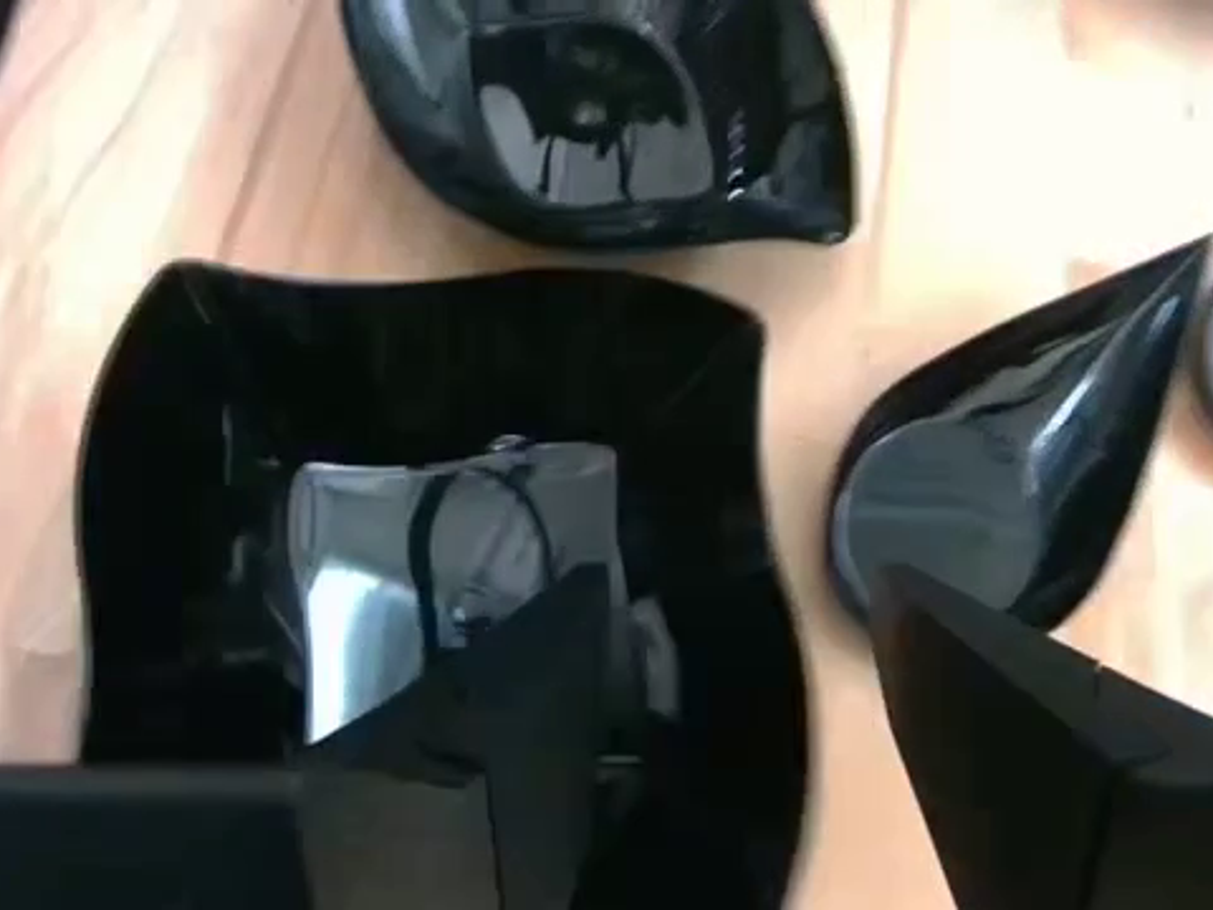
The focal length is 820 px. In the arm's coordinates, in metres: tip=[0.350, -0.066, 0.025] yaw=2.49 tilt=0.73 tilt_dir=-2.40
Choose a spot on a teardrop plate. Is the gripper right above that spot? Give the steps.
Teardrop plate: pixel (996, 471)
Where the gripper would land: (720, 628)
Error right in the image ≈ 0.052 m
Error up in the image ≈ 0.031 m
Image right, in the arm's axes = (cos(yaw), sin(yaw)) = (cos(2.49), sin(2.49)) = (-0.795, 0.606)
Image up, in the arm's axes = (-sin(yaw), cos(yaw)) = (-0.606, -0.795)
Move = error right · image right + error up · image up = 0.052 · (-0.795, 0.606) + 0.031 · (-0.606, -0.795) = (-0.060, 0.007) m
Goal = tip + move = (0.350, -0.066) + (-0.060, 0.007) = (0.290, -0.059) m
Length of the move = √((-0.060)² + 0.007²) = 0.060 m
Lined up (within 0.02 m)? 0.060 ≥ 0.02, so no
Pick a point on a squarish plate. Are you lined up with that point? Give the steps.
Squarish plate: pixel (400, 506)
Where the gripper would land: (720, 628)
Error right in the image ≈ -0.050 m
Error up in the image ≈ 0.017 m
Image right, in the arm's axes = (cos(yaw), sin(yaw)) = (cos(2.49), sin(2.49)) = (-0.795, 0.606)
Image up, in the arm's axes = (-sin(yaw), cos(yaw)) = (-0.606, -0.795)
Move = error right · image right + error up · image up = -0.050 · (-0.795, 0.606) + 0.017 · (-0.606, -0.795) = (0.029, -0.044) m
Goal = tip + move = (0.350, -0.066) + (0.029, -0.044) = (0.379, -0.110) m
Length of the move = √(0.029² + (-0.044)²) = 0.053 m
Lined up (within 0.02 m)? 0.053 ≥ 0.02, so no
